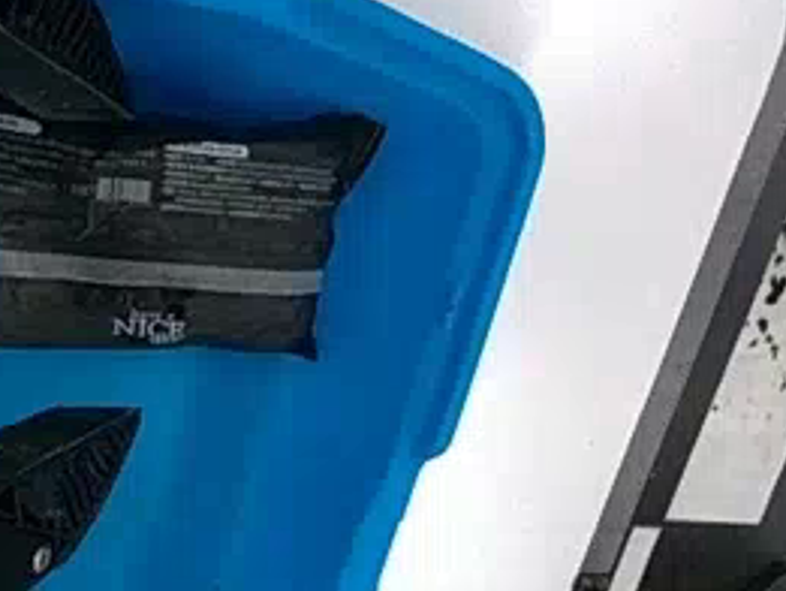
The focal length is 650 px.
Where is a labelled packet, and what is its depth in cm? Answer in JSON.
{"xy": [109, 233], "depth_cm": 18.7}
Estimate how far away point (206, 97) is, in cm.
20.8
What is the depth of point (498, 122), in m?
0.190
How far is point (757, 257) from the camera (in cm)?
152.7
